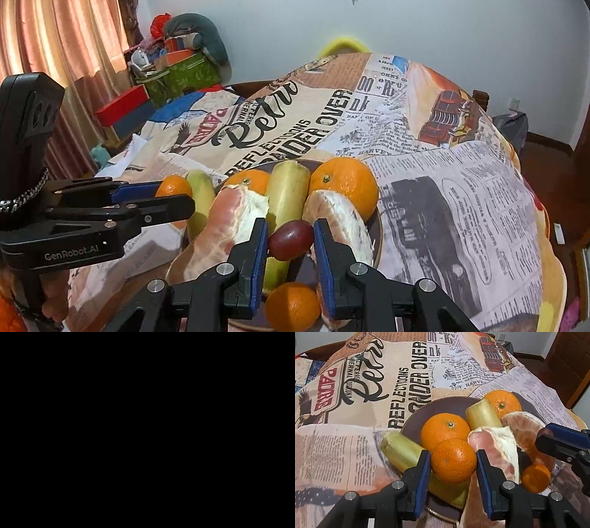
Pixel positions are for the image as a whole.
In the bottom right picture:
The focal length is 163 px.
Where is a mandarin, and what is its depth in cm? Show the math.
Location: (453, 461)
Edges: (431, 460), (476, 461)
Apparent size = √((476 − 431)² + (461 − 460)²) = 45 px
Physical size ≈ 3.1 cm
Distance = focal length × physical size / apparent size = 163 × 3.1 / 45 = 11.2 cm
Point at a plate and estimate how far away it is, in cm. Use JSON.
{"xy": [412, 420], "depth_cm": 21.7}
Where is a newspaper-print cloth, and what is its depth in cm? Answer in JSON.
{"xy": [322, 449], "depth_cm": 15.9}
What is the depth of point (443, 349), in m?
0.459
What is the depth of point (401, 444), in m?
0.152
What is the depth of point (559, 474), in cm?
20.7
